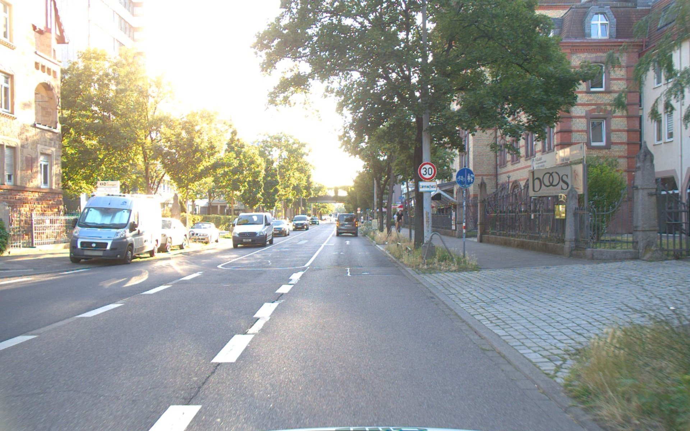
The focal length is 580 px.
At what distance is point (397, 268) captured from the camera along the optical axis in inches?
679

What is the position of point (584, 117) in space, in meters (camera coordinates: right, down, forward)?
(13.74, -5.26, 34.05)

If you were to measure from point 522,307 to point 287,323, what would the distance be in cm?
373

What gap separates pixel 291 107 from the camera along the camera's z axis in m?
25.3

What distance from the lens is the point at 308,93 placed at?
25.1 m

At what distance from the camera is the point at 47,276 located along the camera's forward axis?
1700 centimetres

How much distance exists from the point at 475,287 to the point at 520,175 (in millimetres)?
32143

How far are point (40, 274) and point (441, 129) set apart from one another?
13.8m

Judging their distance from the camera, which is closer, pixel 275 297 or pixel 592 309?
pixel 592 309

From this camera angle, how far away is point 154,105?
1808 inches

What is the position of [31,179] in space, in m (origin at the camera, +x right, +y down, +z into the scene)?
(-17.51, -1.69, 31.81)

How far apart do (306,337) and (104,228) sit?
53.0 ft

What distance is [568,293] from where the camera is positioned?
10.2m

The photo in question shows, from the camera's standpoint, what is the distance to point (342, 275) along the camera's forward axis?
15.3m

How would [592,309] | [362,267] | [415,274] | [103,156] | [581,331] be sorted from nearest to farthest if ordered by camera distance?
[581,331], [592,309], [415,274], [362,267], [103,156]

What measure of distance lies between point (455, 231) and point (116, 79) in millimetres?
27555

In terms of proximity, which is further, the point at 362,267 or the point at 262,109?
the point at 262,109

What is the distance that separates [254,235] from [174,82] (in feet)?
67.0

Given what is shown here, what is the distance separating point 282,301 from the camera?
10.5m

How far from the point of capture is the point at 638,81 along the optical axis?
443 inches

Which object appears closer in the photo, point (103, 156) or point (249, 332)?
point (249, 332)

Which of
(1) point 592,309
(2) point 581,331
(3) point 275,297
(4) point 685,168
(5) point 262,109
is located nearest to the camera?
(2) point 581,331

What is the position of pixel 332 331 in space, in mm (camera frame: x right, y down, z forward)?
(-241, 1523, 7733)
